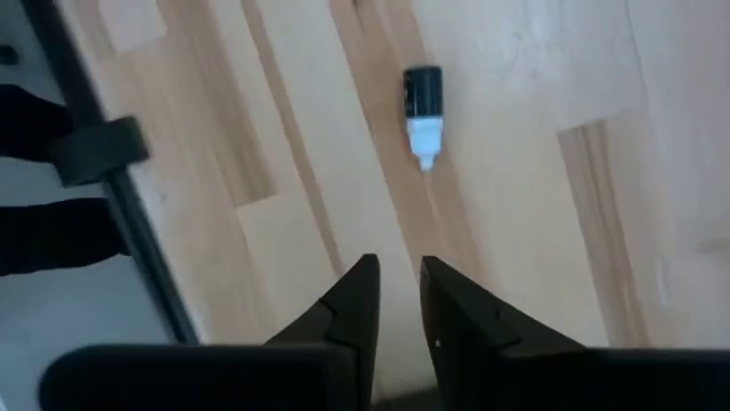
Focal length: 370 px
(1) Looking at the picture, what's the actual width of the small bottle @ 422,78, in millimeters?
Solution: 17 mm
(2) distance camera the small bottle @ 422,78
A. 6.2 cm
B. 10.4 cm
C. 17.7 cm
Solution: C
